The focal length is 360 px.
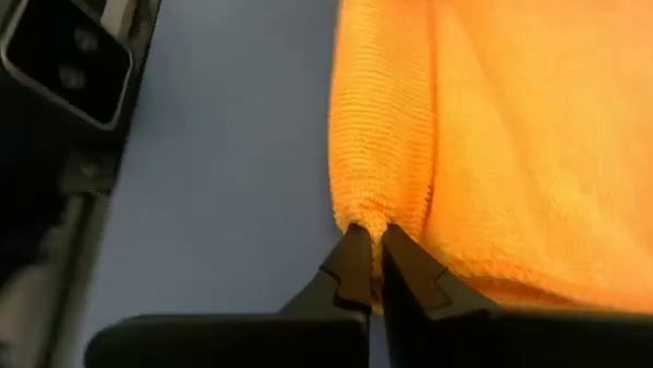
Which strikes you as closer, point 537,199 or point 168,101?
point 537,199

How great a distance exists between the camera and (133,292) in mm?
127

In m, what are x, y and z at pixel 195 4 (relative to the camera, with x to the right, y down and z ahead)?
(-0.067, -0.092, 0.181)

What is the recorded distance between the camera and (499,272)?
0.351ft

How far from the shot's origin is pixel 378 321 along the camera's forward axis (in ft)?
0.365

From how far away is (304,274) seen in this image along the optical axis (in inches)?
4.68

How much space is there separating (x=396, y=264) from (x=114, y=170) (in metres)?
0.128

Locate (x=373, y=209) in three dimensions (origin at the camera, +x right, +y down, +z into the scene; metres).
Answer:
(0.014, 0.008, 0.108)

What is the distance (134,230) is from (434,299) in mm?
119

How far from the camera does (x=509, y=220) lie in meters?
0.114

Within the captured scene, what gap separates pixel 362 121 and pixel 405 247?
0.049m

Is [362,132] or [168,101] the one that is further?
[168,101]

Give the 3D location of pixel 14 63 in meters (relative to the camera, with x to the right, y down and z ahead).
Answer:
(-0.098, -0.038, 0.112)

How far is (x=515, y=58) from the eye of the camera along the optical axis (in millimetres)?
141

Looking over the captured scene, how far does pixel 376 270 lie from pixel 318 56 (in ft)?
0.333

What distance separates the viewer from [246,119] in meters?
0.148

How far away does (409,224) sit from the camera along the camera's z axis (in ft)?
0.375

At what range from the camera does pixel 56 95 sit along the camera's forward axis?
0.125m

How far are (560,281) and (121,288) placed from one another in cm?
14.7

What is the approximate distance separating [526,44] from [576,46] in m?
0.019
